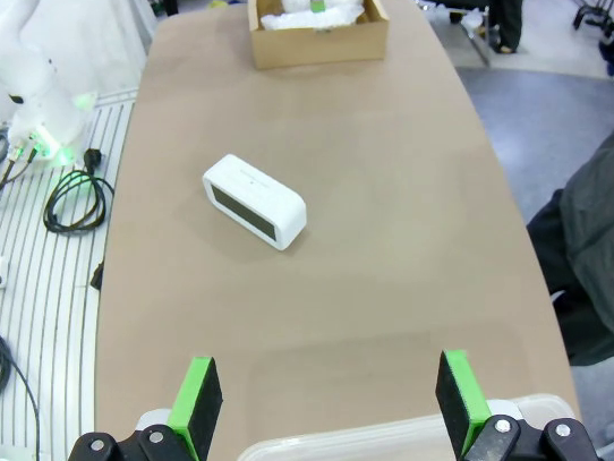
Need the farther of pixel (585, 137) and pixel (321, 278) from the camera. Pixel (585, 137).
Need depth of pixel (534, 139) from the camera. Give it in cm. 182.3 cm.
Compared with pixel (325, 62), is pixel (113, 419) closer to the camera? Yes.
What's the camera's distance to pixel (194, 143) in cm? 63.6 cm.
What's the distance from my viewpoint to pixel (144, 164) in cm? 61.9 cm.
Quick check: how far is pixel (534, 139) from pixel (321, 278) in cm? 179.8 cm.
